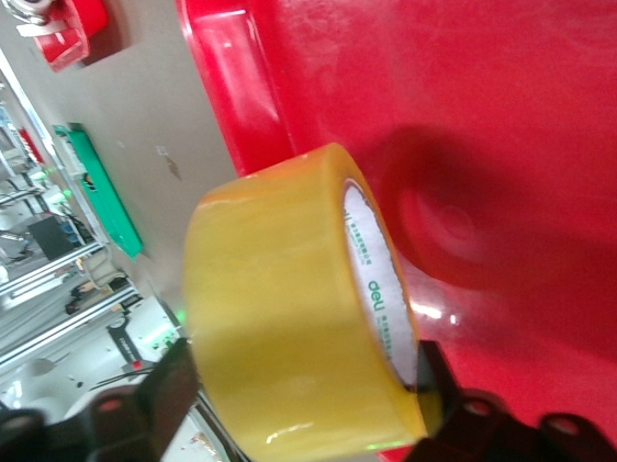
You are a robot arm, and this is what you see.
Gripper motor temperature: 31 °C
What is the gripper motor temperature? 31 °C
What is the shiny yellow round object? It is a roll of packing tape.
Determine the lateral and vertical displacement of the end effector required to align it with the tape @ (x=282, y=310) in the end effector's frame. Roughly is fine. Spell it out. left by one centimetre, then up by three centimetres
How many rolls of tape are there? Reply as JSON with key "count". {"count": 1}
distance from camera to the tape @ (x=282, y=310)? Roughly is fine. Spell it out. twelve centimetres
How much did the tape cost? Can't tell from the photo.
